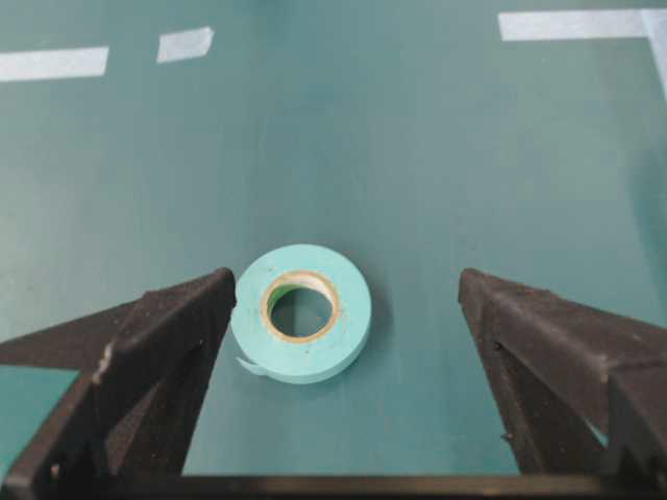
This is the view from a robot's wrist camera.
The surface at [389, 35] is 0cm above the table.
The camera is 25cm above the table.
